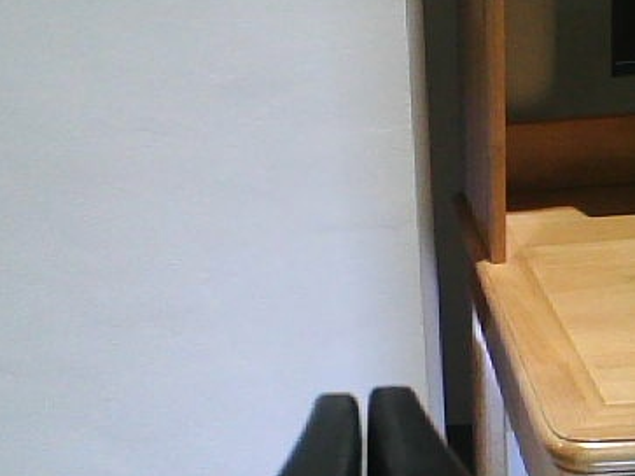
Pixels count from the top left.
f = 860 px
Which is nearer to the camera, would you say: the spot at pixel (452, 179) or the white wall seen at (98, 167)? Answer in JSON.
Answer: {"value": "white wall seen at (98, 167)"}
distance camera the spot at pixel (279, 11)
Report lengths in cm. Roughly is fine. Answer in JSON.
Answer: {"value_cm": 74}
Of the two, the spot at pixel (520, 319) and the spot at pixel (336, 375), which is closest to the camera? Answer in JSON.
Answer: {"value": "spot at pixel (520, 319)"}
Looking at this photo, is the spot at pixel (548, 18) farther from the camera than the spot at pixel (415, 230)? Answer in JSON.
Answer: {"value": true}
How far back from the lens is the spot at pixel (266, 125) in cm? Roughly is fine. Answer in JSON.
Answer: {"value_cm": 77}
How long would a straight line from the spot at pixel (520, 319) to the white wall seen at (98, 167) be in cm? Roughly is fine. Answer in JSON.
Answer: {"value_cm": 39}
